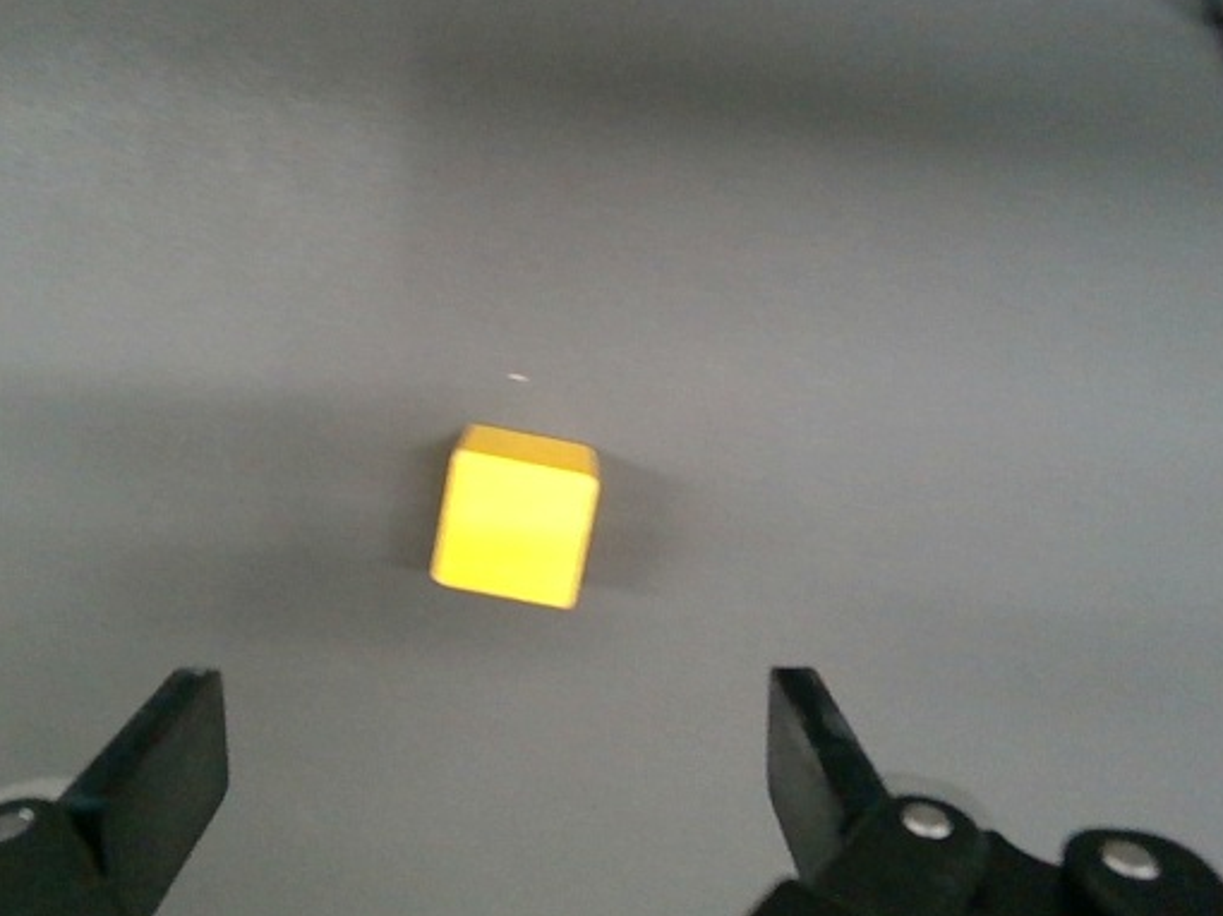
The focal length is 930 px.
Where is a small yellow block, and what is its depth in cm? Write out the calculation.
Pixel: (519, 502)
Opposite edges: (445, 502), (591, 529)
Size in pixels = √((591 - 445)² + (529 - 502)²) = 148 px
Actual size ≈ 5.2 cm
Depth = focal length × actual size / size in pixels = 930 × 5.2 / 148 = 32.7 cm
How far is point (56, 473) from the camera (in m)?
0.378
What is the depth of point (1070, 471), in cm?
37.2
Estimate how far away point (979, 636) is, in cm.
38.2
